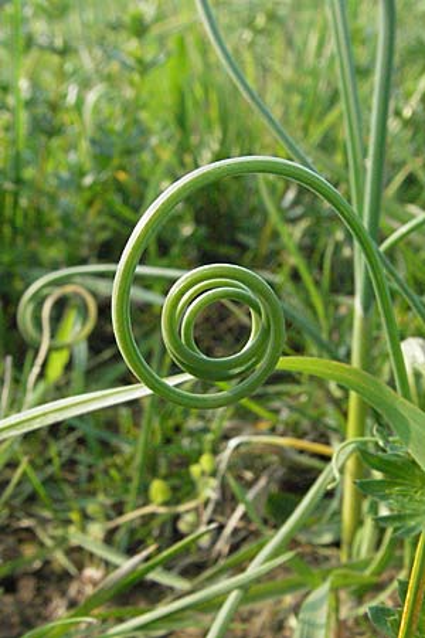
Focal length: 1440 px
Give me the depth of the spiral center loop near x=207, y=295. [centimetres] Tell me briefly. Depth: 31.9 cm.
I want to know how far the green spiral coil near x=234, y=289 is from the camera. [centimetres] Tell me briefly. About 31.9 cm.
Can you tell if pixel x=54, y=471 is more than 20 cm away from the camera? Yes.
